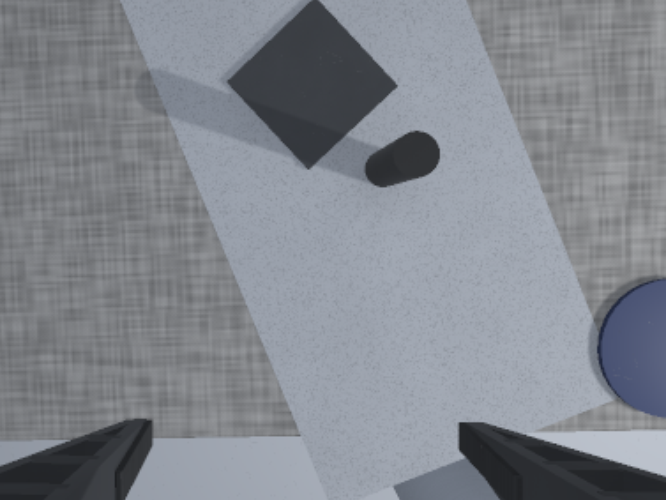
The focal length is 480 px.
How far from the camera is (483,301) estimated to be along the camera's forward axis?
14.67 inches

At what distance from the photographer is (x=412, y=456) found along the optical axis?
371mm

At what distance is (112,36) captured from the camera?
319 millimetres

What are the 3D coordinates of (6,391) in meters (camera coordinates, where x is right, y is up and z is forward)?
(-0.241, -0.105, 0.320)

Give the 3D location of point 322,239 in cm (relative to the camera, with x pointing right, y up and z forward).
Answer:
(-1.0, 0.8, 35.1)

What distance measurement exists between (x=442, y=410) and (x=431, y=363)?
0.117 feet

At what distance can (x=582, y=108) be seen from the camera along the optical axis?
376mm

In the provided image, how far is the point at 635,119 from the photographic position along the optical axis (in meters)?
0.383

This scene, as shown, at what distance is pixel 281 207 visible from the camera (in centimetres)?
34.5

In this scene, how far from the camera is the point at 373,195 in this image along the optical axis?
0.356 m

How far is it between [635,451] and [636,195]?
1033 millimetres

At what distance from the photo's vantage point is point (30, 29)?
0.309 meters

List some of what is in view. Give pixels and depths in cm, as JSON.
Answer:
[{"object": "cylinder", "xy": [403, 159], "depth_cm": 28.4}, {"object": "tile", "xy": [311, 83], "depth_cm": 34.1}]
